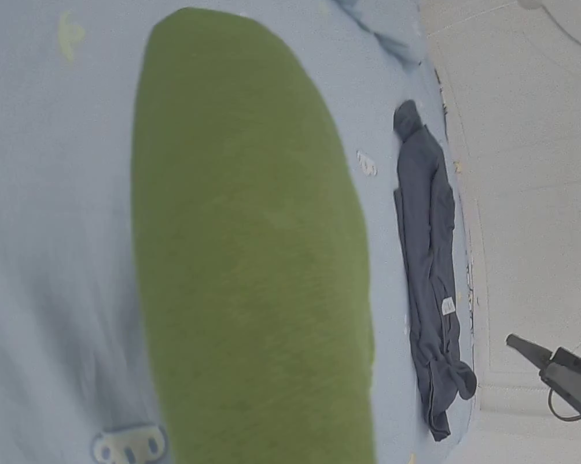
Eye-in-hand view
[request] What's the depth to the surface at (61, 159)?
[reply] The camera is 16.4 centimeters from the surface at (61, 159).
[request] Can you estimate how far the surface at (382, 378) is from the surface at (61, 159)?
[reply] Somewhere around 41.1 centimeters.
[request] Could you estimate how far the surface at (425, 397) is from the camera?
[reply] 43.6 centimeters, roughly.
